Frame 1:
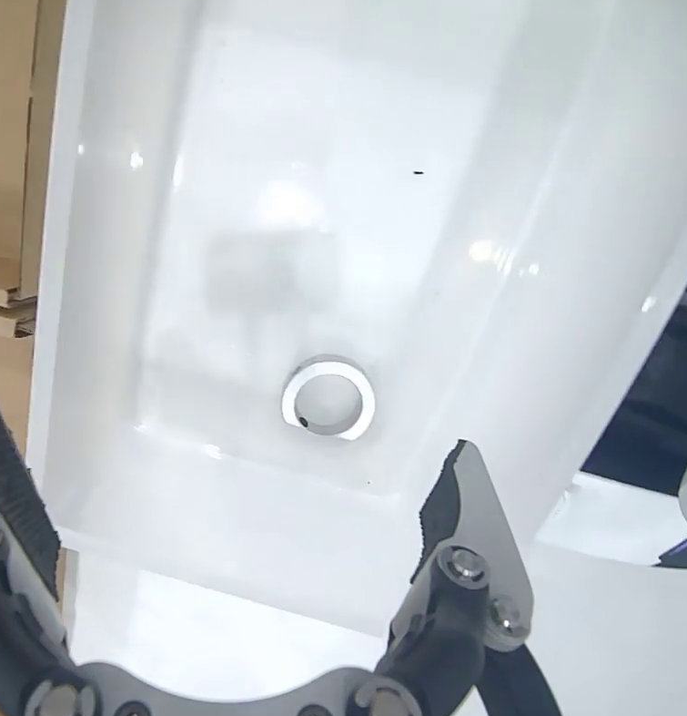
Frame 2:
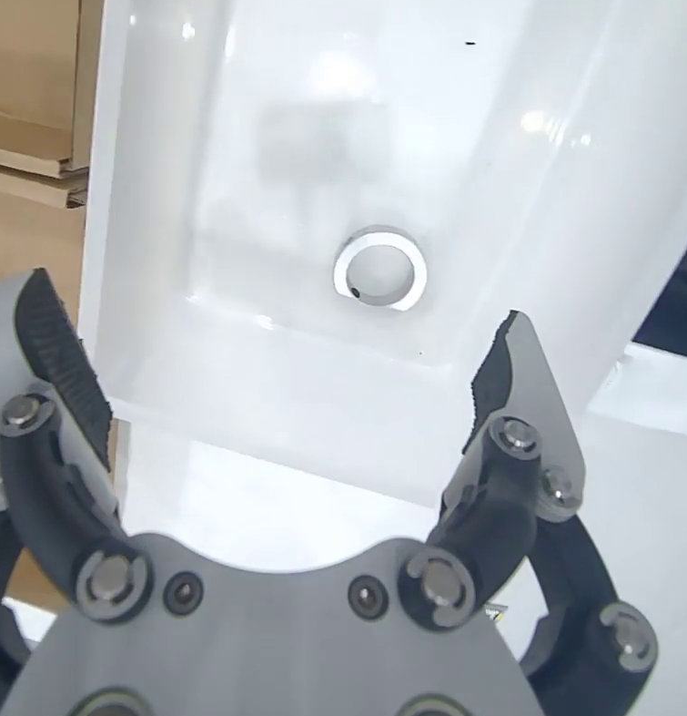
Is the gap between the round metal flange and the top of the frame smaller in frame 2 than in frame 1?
yes
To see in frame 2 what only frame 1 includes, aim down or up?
up
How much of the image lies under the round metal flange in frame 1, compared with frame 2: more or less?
less
